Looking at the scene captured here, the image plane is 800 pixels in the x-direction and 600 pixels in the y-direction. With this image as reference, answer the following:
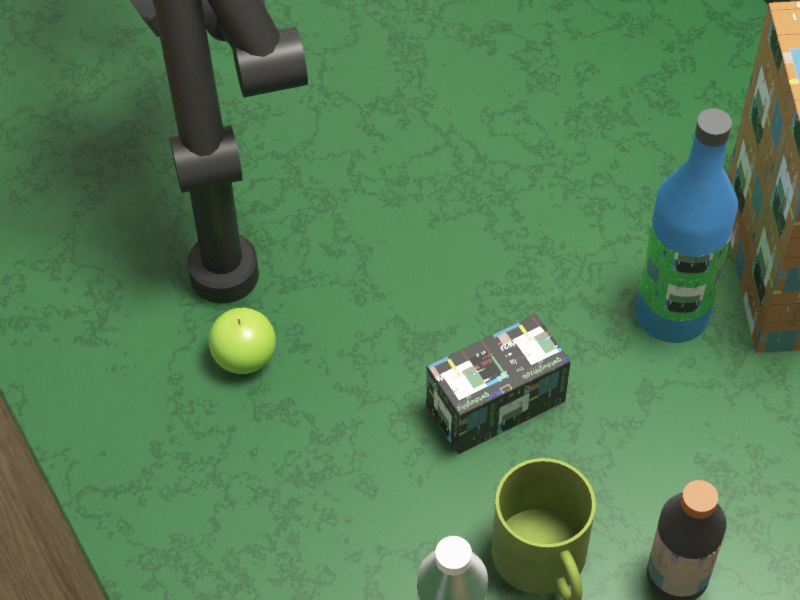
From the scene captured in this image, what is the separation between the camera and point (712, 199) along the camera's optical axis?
1574mm

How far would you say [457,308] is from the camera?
5.813ft

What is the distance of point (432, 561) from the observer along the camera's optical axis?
1.46 meters

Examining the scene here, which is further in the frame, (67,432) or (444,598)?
(67,432)

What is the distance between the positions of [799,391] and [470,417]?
34.2 cm

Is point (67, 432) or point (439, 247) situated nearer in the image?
point (67, 432)

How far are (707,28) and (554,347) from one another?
0.53m

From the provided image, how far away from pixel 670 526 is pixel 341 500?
12.88 inches

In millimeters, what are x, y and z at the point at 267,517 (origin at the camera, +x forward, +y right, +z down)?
(1638, -126, 207)

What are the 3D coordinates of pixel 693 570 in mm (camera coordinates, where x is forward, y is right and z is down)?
(1528, 261, 240)

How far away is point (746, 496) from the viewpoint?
164.7 cm

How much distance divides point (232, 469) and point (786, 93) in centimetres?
63.0

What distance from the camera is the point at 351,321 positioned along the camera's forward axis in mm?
1764

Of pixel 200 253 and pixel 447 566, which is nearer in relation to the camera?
pixel 447 566

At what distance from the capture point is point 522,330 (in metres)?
1.67

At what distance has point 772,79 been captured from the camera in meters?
1.60

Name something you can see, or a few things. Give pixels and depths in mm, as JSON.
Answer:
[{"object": "bottle", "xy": [686, 543], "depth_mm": 1494}]

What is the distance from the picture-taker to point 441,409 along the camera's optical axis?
1660mm
